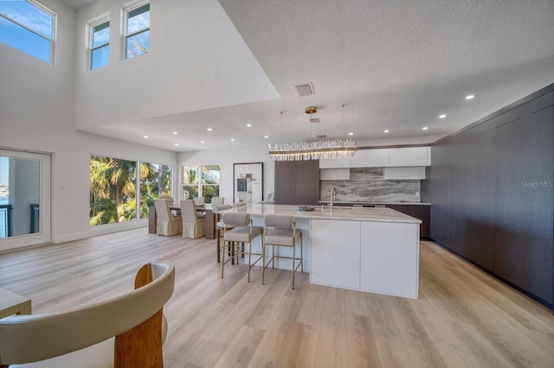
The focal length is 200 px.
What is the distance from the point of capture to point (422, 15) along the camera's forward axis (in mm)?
1628

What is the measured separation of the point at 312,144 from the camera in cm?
354

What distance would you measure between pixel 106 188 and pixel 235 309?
19.0 ft

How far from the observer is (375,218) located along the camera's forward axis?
100 inches

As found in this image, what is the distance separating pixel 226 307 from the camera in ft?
7.26

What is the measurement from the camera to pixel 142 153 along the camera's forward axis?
6.66 m

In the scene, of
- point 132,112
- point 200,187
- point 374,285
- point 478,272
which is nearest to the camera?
point 374,285

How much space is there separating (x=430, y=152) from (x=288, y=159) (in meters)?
3.75

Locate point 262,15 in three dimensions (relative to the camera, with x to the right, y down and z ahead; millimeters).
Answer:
(-116, -1370, 1645)

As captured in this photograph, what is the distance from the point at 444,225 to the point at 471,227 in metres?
0.89

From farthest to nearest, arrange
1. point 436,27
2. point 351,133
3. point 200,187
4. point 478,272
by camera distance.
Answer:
point 200,187
point 351,133
point 478,272
point 436,27

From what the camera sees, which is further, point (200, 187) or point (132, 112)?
point (200, 187)

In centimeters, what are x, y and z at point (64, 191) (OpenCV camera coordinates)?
(-498, 17, 476)

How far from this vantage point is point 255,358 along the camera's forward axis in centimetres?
157

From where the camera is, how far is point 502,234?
2.84 metres

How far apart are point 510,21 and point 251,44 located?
7.11ft

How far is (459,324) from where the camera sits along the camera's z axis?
1.96m

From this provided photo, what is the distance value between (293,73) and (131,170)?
20.7 ft

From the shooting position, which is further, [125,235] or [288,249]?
[125,235]

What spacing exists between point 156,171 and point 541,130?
890 centimetres

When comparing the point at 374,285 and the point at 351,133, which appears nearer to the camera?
the point at 374,285

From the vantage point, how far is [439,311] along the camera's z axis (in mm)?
2162

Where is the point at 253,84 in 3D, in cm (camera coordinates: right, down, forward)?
(-38, -158, 322)
